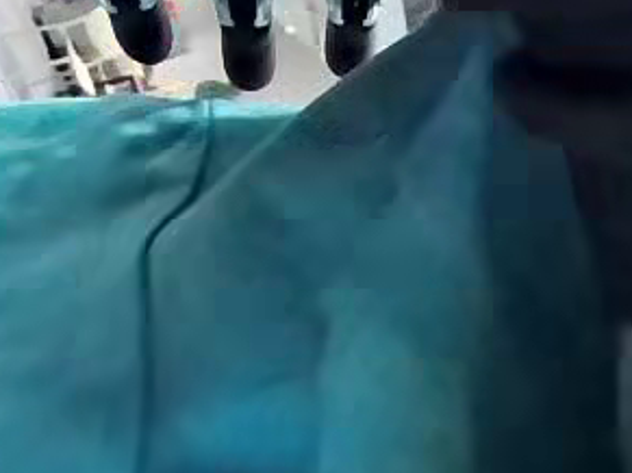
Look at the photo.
* **the spot at <531, 42> vs the spot at <446, 428> farther:** The spot at <446, 428>
* **camera-nearest of the spot at <376, 361> and the spot at <198, 192>:** The spot at <376, 361>
* **the spot at <389, 274> camera range:** 10.0 centimeters
* **the spot at <239, 185> camera distance:** 11.9 centimeters
* **the spot at <526, 372> camera distance:** 8.7 centimeters
* **line length the spot at <389, 274> to the spot at <376, 361>:** 1.4 centimeters
